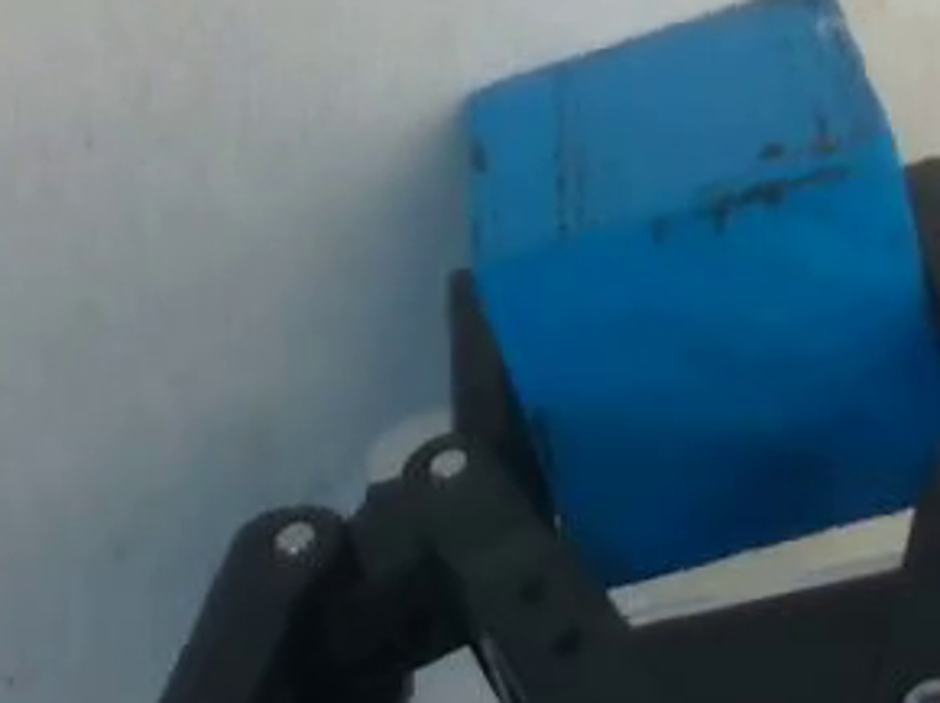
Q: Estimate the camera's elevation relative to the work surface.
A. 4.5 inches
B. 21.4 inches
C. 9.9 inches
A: C
